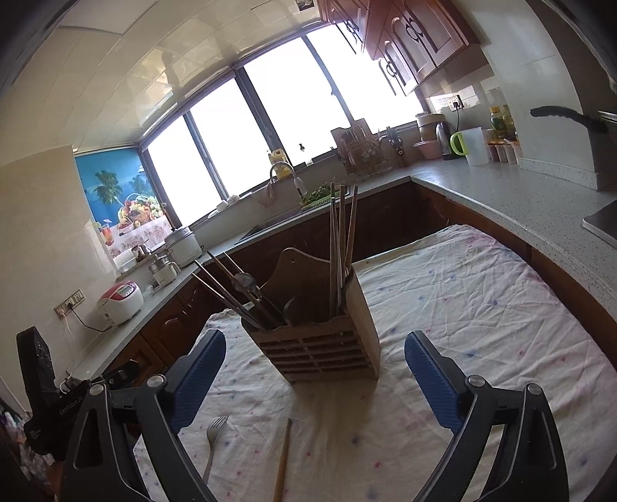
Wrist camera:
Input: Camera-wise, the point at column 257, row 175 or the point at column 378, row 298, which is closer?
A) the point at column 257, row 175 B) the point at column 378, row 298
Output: B)
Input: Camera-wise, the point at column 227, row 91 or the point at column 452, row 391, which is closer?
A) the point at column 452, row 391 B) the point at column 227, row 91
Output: A)
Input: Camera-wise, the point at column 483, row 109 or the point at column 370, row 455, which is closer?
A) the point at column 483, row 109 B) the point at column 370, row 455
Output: B)
